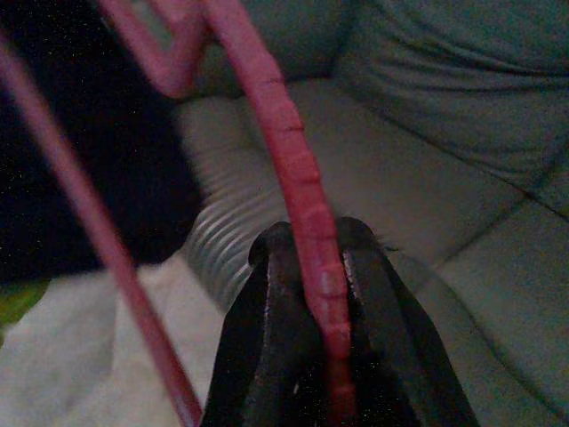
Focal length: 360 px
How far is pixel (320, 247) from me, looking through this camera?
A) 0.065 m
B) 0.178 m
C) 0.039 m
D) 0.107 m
A
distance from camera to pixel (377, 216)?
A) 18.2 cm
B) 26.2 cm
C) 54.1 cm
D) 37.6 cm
C
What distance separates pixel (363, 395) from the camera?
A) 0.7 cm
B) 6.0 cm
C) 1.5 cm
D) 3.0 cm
B
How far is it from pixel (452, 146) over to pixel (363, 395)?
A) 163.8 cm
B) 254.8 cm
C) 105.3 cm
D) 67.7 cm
D
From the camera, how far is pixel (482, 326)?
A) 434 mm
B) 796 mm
A
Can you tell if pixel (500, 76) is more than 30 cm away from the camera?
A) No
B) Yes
B
